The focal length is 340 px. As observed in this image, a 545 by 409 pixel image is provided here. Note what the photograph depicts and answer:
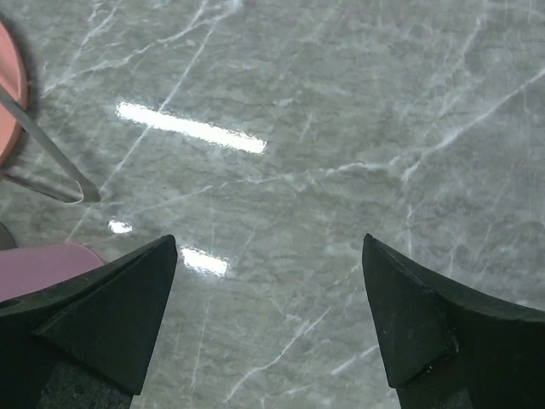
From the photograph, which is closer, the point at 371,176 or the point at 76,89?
the point at 371,176

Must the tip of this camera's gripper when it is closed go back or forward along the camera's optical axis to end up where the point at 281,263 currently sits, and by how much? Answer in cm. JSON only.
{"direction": "forward", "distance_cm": 14.7}

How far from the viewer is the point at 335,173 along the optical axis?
0.948ft

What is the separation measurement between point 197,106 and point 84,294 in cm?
25.1

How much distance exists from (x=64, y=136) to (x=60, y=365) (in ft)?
1.053

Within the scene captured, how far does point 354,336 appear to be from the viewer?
0.287 m

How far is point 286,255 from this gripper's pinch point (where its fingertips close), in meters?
0.150

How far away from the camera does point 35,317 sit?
0.066 meters

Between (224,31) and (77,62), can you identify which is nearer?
(224,31)

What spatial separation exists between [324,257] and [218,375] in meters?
0.148

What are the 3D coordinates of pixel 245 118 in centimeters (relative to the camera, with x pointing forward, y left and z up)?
(30.1, 3.0, 7.5)

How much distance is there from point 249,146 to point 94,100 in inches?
6.41

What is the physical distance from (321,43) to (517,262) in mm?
244

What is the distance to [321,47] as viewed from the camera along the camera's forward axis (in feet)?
0.951

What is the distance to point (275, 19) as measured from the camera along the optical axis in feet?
0.971

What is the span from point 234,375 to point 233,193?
0.166 metres

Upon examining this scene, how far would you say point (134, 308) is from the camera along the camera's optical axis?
0.354 feet

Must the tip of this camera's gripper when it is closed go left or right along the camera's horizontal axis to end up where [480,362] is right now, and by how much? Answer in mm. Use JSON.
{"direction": "right", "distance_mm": 42}

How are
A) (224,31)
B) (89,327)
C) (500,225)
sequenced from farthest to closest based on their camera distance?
1. (224,31)
2. (500,225)
3. (89,327)

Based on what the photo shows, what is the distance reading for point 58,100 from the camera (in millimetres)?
330

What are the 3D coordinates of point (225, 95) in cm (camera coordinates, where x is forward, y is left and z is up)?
(30.3, 4.9, 9.7)

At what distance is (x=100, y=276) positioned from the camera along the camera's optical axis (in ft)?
0.318

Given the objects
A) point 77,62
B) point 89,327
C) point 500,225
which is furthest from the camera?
point 77,62

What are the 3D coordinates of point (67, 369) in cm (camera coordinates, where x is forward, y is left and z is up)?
(7.5, 4.8, -3.8)

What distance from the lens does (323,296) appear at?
11.47 inches

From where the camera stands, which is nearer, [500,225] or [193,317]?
[500,225]

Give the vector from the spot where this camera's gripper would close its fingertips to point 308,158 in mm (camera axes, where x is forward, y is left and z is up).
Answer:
(143, -31, 57)
